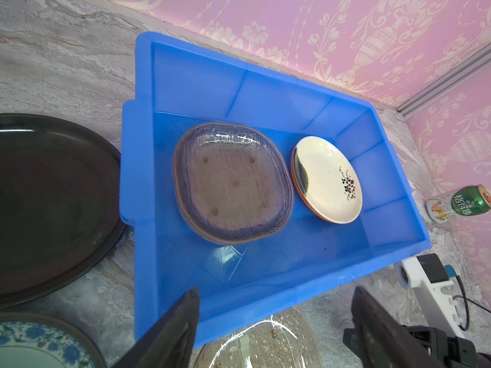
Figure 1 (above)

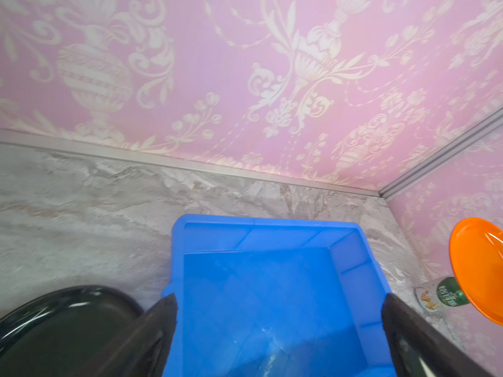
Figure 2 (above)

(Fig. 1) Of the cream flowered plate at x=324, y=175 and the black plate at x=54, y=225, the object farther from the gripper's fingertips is the cream flowered plate.
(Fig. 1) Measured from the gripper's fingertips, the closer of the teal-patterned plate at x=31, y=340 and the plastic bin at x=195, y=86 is the teal-patterned plate.
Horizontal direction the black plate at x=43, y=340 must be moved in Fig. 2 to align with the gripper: right.
